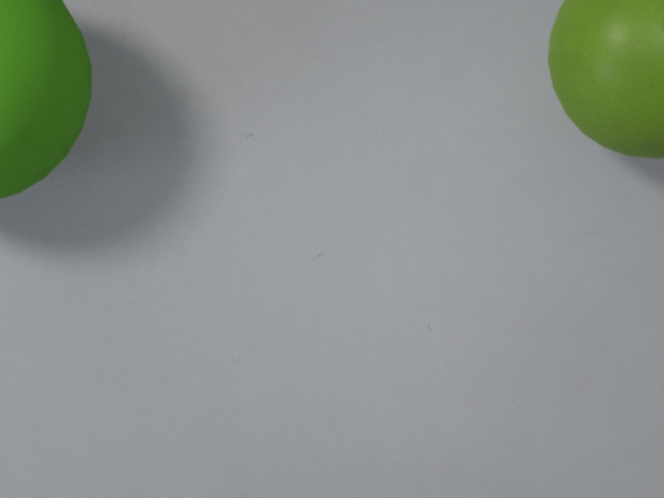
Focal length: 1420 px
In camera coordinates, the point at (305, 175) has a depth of 44.9 centimeters.
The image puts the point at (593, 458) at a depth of 43.6 centimeters.
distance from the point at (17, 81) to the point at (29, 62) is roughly 0.6 centimeters
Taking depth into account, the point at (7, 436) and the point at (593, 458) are 18.0 centimeters apart.
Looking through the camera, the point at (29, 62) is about 39.1 centimeters away.
